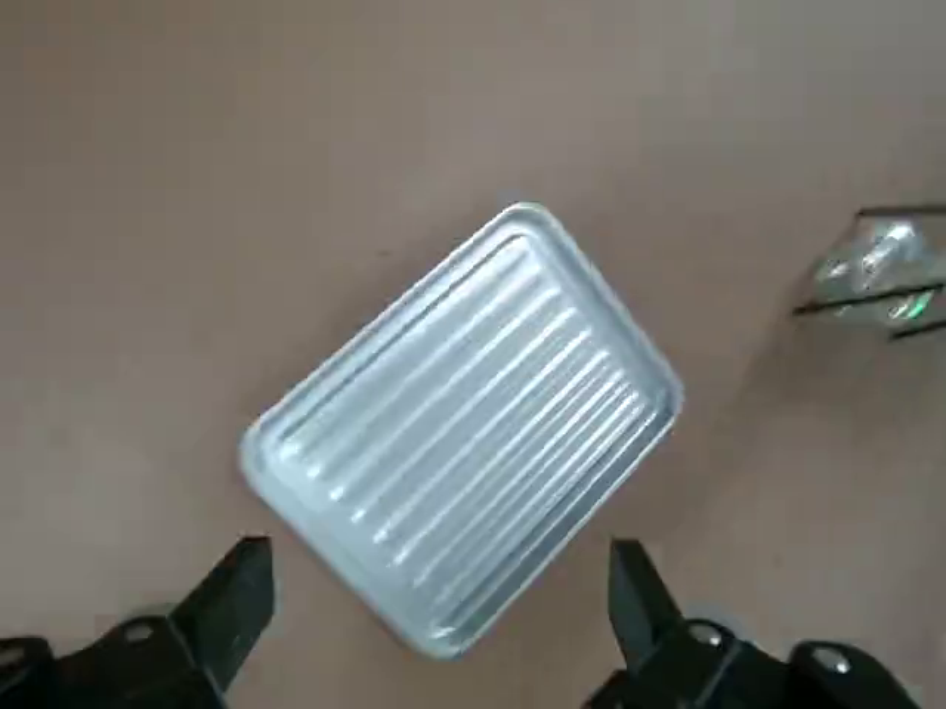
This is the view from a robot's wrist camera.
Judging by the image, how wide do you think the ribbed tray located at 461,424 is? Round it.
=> 26 cm.
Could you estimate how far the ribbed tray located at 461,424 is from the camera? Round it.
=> 38 cm.
